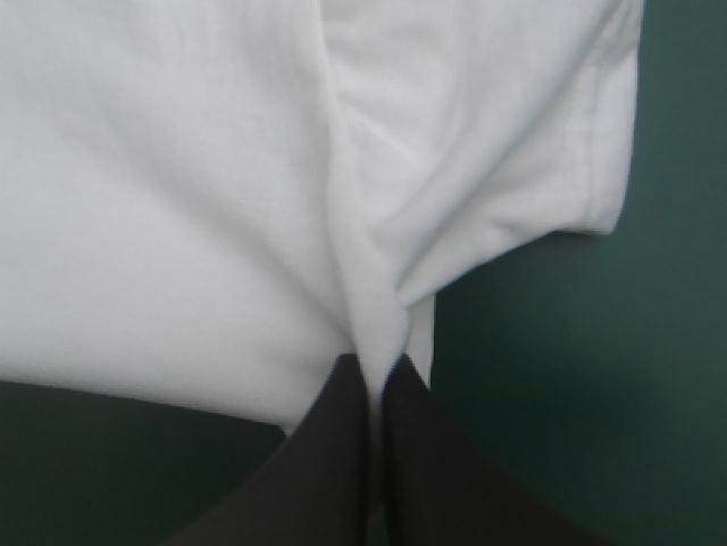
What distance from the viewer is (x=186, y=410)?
0.537 ft

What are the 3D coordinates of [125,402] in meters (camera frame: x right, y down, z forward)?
(-0.070, 0.046, 0.166)

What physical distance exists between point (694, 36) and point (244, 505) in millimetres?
159

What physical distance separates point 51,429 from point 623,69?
19.2 centimetres

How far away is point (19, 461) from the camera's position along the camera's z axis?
173 mm

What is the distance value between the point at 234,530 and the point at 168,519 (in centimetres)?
12.1

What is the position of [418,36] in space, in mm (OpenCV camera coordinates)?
(14, -54, 144)

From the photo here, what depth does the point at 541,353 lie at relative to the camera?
154 millimetres

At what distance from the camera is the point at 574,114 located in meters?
0.146

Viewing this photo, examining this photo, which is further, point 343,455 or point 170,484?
point 170,484

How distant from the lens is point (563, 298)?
0.154 meters

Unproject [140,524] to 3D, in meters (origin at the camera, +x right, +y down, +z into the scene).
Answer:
(-0.065, 0.081, 0.165)

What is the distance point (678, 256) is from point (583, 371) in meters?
0.039

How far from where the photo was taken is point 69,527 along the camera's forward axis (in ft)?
0.554

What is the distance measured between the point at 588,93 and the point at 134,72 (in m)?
0.118

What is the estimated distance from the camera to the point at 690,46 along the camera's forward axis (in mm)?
151

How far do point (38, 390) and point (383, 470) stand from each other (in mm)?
119

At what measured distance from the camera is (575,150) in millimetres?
146

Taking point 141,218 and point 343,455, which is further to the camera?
point 141,218

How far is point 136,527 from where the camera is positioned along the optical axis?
16.6 cm
